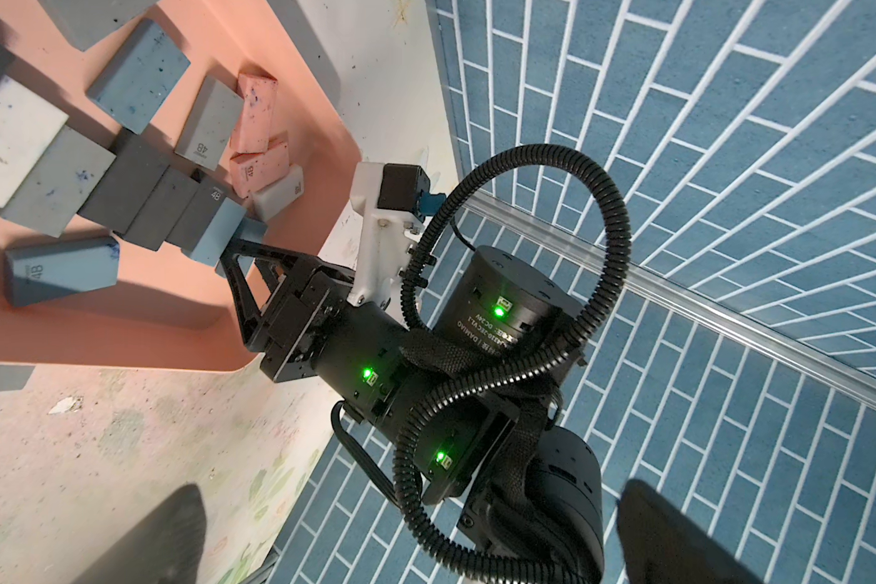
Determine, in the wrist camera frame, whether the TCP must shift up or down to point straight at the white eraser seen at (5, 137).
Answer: Up.
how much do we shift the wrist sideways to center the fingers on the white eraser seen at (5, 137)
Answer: Left: 0.156 m.
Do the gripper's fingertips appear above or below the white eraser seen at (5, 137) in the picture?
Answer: Below.
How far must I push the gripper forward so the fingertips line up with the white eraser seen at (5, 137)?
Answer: About 0.101 m.
